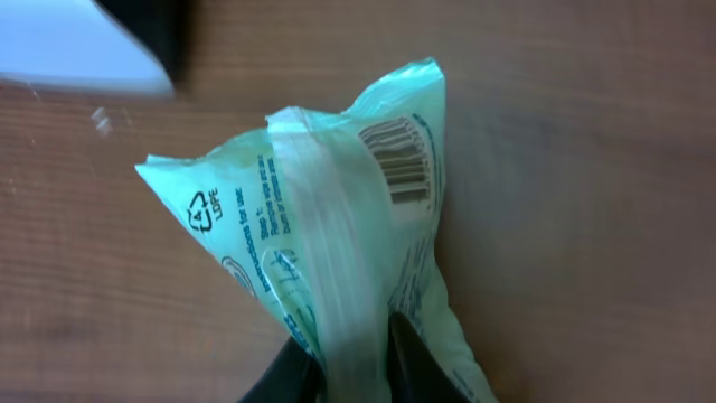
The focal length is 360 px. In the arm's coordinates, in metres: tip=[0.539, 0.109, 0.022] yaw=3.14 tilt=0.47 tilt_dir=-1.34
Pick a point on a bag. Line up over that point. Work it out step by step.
Bag: pixel (302, 240)
Spot straight below the gripper: (354, 333)
Error right in the picture ≈ -0.008 m
Error up in the picture ≈ 0.026 m
Picture right, in the arm's axes = (cos(yaw), sin(yaw)) = (cos(3.14), sin(3.14)) = (-1.000, 0.002)
Picture up, in the arm's axes = (-sin(yaw), cos(yaw)) = (-0.002, -1.000)
Move = error right * picture right + error up * picture up = -0.008 * (-1.000, 0.002) + 0.026 * (-0.002, -1.000) = (0.008, -0.026) m
New position = tip + move = (0.539, 0.109) + (0.008, -0.026) = (0.547, 0.083) m
Length of the move = sqrt(0.008^2 + (-0.026)^2) = 0.027 m
Already lined up (within 0.02 m)? 0.027 >= 0.02, so no
